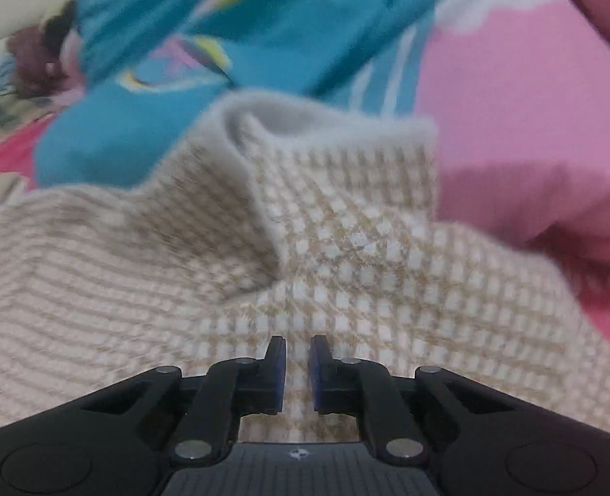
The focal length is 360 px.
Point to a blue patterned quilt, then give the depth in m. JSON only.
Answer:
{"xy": [264, 12], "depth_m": 0.335}

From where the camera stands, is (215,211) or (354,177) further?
(215,211)

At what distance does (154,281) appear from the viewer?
247mm

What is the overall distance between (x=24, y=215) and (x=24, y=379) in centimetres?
14.6

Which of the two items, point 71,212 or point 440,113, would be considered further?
point 71,212

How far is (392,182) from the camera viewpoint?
173 mm

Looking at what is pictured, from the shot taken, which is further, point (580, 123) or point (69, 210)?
point (69, 210)

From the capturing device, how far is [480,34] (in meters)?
0.234

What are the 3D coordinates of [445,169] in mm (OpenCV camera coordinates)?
(80, -45, 193)

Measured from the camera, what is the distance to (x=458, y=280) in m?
0.141

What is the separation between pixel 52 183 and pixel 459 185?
1.038 feet

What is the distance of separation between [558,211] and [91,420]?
24.5cm

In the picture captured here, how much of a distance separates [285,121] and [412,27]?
0.152m

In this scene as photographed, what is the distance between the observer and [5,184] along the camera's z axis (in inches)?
14.72

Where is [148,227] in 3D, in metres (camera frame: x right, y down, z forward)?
(-0.115, -0.016, 0.251)

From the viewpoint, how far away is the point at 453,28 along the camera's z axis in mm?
244

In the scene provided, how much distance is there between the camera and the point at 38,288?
235 millimetres

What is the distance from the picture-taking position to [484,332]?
0.142 m
